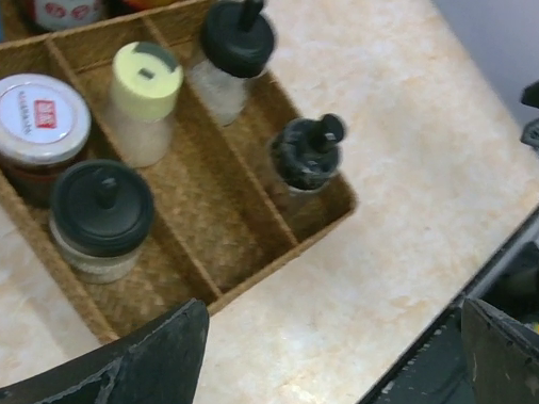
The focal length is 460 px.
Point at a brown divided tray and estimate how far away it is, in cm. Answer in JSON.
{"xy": [223, 241], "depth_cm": 44.2}
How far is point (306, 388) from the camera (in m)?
0.44
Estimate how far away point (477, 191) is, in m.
0.64
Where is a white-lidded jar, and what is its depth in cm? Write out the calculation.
Pixel: (34, 111)
Edge pixels: (2, 168), (63, 82)
Size in pixels = √((63 - 2)² + (168 - 82)²) = 105 px
True size ≈ 7.3 cm
Depth = focal length · true size / size in pixels = 460 · 7.3 / 105 = 32.0 cm
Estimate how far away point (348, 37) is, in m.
0.60
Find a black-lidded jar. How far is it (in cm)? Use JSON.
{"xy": [103, 207], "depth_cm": 29.0}
